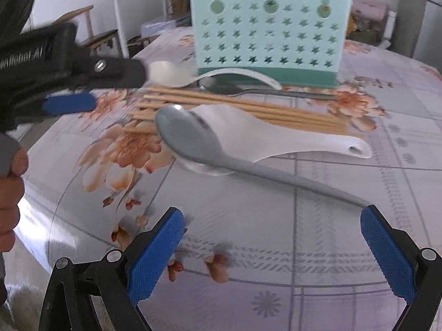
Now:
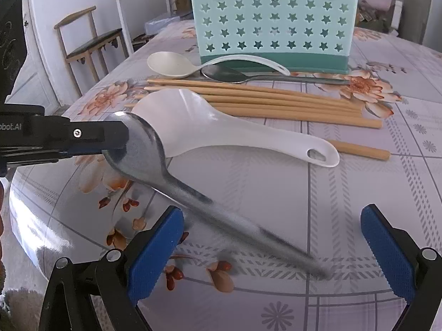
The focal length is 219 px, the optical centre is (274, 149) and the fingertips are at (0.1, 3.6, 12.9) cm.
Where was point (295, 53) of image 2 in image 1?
[286, 68]
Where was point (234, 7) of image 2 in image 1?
[232, 23]
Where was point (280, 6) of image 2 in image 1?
[275, 24]
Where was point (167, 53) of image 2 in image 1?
[165, 63]
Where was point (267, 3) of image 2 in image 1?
[263, 21]
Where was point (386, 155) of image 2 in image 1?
[366, 166]
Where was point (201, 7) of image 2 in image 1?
[201, 21]
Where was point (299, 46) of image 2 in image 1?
[291, 62]
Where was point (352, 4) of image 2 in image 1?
[343, 23]
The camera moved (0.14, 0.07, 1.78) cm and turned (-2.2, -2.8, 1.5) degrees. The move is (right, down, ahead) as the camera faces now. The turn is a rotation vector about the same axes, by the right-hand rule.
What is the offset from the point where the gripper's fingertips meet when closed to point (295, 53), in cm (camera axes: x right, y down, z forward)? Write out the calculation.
Same point in image 1: (286, 68)
Lens distortion: small
Corrected for the turn = (286, 68) rotated by (2.2, 2.8, -1.5) degrees = (295, 58)
Parallax in y = 58 − 53 = 5 px, too small to triangulate
Depth by eye ≈ 23.3 cm
Right of the camera ≈ 2.4 cm
Down from the camera ≈ -11.1 cm
From the fingertips = (right, down, depth) − fingertips = (2.4, -11.1, 23.3) − (0.1, 3.6, 12.9) = (2.3, -14.7, 10.4) cm
Between the fingers? no
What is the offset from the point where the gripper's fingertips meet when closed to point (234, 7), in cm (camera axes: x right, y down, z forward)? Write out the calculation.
Same point in image 1: (232, 23)
Lens distortion: too large to triangulate
Depth by eye ≈ 19.3 cm
Right of the camera ≈ -4.3 cm
Down from the camera ≈ -15.1 cm
From the fingertips = (right, down, depth) − fingertips = (-4.3, -15.1, 19.3) − (0.1, 3.6, 12.9) = (-4.4, -18.7, 6.4) cm
Between the fingers? no
